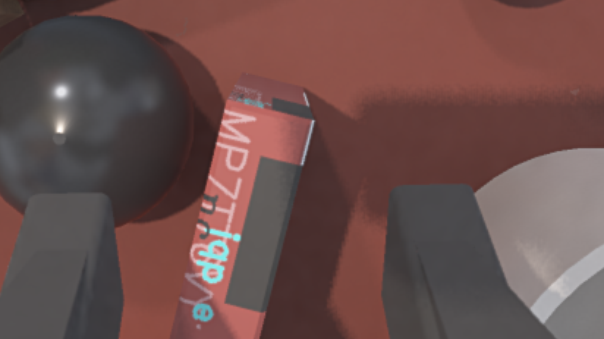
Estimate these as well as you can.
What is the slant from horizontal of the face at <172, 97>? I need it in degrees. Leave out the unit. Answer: 65
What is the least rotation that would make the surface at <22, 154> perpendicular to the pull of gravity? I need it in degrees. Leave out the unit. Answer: 23
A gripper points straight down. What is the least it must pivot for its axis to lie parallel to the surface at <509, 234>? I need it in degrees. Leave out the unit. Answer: 1
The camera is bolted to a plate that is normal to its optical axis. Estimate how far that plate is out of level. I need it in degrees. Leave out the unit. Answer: 10
